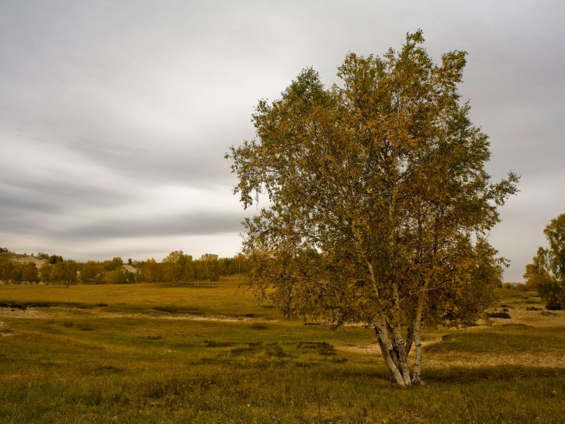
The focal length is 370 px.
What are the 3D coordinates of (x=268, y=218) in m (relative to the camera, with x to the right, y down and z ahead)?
(-0.72, 0.35, 20.28)

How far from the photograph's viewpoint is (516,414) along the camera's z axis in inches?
486

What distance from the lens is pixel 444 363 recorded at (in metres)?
34.0

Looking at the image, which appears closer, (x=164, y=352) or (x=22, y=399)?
(x=22, y=399)

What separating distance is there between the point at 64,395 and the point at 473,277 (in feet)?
66.8

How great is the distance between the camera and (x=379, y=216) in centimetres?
1927

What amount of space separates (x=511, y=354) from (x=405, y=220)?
27.7 meters

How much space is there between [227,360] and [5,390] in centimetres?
2043

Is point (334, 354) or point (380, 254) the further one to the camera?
point (334, 354)

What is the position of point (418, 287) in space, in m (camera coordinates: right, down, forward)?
(7.45, 4.13, 20.11)

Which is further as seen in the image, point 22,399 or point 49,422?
point 22,399

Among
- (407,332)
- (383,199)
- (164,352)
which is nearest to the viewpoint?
(383,199)

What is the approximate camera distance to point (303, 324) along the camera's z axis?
7860cm

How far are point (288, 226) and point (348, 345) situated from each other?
3557cm

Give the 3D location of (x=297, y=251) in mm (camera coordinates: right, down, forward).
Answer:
(852, 2207, 20563)

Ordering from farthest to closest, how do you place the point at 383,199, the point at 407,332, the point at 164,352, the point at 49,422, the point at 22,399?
the point at 164,352 → the point at 407,332 → the point at 383,199 → the point at 22,399 → the point at 49,422

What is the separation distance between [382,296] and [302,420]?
8.59 m

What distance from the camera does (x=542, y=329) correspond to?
62.7m

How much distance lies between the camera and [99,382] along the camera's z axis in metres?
18.3

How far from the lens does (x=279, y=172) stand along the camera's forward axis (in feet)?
71.2

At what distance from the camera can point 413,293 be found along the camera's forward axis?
19.5 meters

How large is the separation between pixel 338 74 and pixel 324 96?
2.27 meters

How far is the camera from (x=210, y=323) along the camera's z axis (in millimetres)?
73362
